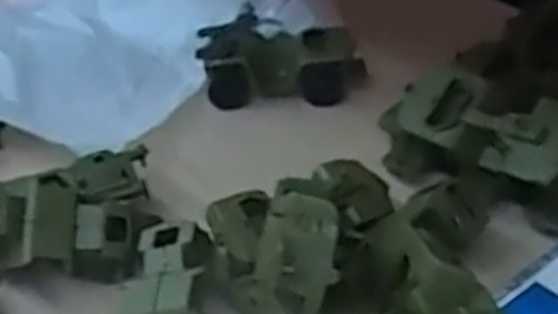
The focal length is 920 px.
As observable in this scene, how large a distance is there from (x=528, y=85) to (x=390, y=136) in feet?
0.48

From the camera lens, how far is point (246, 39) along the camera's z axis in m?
1.08

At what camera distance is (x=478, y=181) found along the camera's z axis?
2.793 ft

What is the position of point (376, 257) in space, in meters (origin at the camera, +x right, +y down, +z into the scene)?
(0.077, 0.080, 0.721)

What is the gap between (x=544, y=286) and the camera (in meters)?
0.82

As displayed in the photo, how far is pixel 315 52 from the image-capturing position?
1041 mm

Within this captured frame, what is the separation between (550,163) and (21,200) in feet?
1.48

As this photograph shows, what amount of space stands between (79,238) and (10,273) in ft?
0.22

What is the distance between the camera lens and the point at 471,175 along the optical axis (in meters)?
0.85

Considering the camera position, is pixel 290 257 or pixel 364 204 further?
pixel 364 204

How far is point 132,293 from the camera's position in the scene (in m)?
0.76

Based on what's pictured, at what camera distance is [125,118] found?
1119 mm

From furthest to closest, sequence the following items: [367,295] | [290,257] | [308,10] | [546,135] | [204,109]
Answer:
1. [308,10]
2. [204,109]
3. [546,135]
4. [367,295]
5. [290,257]

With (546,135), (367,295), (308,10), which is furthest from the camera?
(308,10)

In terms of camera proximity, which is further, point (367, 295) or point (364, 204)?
point (364, 204)

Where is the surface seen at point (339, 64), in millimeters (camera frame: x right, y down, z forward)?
(70, -106, 1057)

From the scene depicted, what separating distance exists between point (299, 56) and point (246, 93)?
0.07m

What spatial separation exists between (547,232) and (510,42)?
20.6 cm

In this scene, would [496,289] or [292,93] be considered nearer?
[496,289]

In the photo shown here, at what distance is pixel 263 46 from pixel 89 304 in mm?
428

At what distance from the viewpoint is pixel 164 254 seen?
759mm

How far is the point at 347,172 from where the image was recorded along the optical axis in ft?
2.82

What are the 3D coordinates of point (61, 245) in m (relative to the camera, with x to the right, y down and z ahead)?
(-0.187, 0.076, 0.791)
